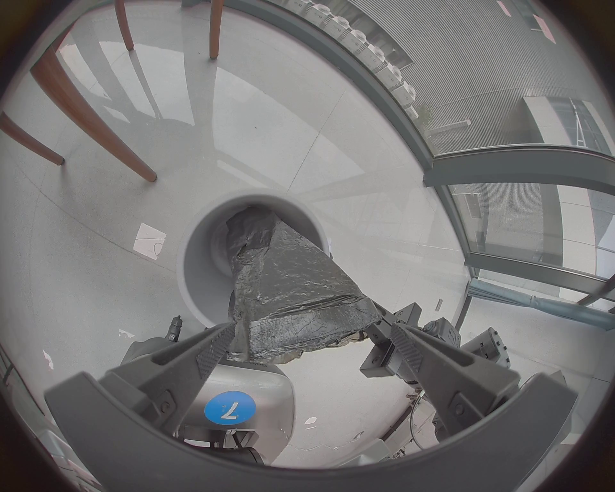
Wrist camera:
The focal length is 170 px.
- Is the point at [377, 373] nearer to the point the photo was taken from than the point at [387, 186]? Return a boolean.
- True
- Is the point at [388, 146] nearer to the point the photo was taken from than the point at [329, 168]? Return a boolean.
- False
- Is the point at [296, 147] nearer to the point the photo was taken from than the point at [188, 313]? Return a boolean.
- False
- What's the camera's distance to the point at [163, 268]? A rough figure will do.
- 347 mm.
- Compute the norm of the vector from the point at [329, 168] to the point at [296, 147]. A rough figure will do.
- 130 mm.
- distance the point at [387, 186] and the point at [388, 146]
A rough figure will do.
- 198 mm.
